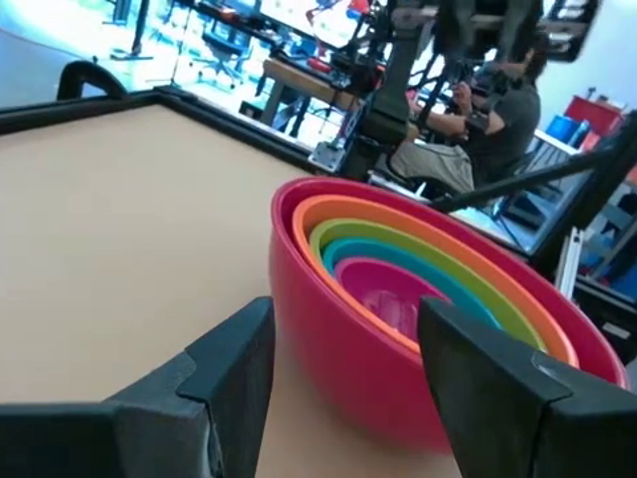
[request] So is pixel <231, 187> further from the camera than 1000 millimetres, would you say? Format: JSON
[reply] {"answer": false}
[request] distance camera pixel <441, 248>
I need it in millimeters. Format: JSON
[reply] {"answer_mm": 413}
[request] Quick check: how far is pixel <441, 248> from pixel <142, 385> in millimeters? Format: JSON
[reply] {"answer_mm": 379}
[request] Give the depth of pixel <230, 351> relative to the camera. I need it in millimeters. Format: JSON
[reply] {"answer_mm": 74}
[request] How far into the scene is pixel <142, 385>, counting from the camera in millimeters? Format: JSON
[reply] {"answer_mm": 62}
